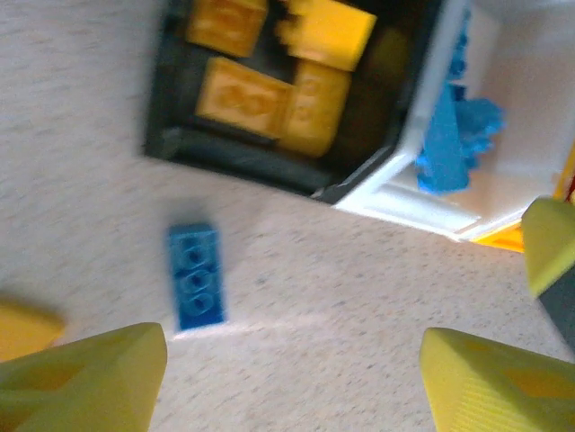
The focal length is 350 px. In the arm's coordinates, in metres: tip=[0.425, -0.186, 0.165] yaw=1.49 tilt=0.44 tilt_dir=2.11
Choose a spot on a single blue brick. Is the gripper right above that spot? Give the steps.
Single blue brick: pixel (196, 274)
Where the gripper would land: (211, 220)
Gap right in the image ≈ -0.014 m
Gap up in the image ≈ -0.030 m
Image right, in the arm's axes = (cos(yaw), sin(yaw)) = (cos(1.49), sin(1.49)) = (0.081, 0.997)
Image up, in the arm's axes = (-sin(yaw), cos(yaw)) = (-0.997, 0.081)
Move = gap right × image right + gap up × image up = -0.014 × (0.081, 0.997) + (-0.030) × (-0.997, 0.081) = (0.029, -0.016) m
New position = tip + move = (0.425, -0.186) + (0.029, -0.016) = (0.454, -0.202) m
Length of the move = √(0.029² + (-0.016)²) = 0.033 m
Lined up (within 0.02 m)? 0.033 ≥ 0.02, so no
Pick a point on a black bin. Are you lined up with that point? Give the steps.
Black bin: pixel (172, 145)
Where the gripper would land: (211, 220)
Gap right in the image ≈ -0.023 m
Gap up in the image ≈ 0.049 m
Image right, in the arm's axes = (cos(yaw), sin(yaw)) = (cos(1.49), sin(1.49)) = (0.081, 0.997)
Image up, in the arm's axes = (-sin(yaw), cos(yaw)) = (-0.997, 0.081)
Move = gap right × image right + gap up × image up = -0.023 × (0.081, 0.997) + 0.049 × (-0.997, 0.081) = (-0.051, -0.019) m
New position = tip + move = (0.425, -0.186) + (-0.051, -0.019) = (0.374, -0.205) m
Length of the move = √((-0.051)² + (-0.019)²) = 0.054 m
Lined up (within 0.02 m)? 0.054 ≥ 0.02, so no
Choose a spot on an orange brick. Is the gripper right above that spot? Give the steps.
Orange brick: pixel (22, 328)
Where the gripper would land: (211, 220)
Gap right in the image ≈ -0.111 m
Gap up in the image ≈ -0.053 m
Image right, in the arm's axes = (cos(yaw), sin(yaw)) = (cos(1.49), sin(1.49)) = (0.081, 0.997)
Image up, in the arm's axes = (-sin(yaw), cos(yaw)) = (-0.997, 0.081)
Move = gap right × image right + gap up × image up = -0.111 × (0.081, 0.997) + (-0.053) × (-0.997, 0.081) = (0.044, -0.115) m
New position = tip + move = (0.425, -0.186) + (0.044, -0.115) = (0.469, -0.301) m
Length of the move = √(0.044² + (-0.115)²) = 0.123 m
Lined up (within 0.02 m)? 0.123 ≥ 0.02, so no
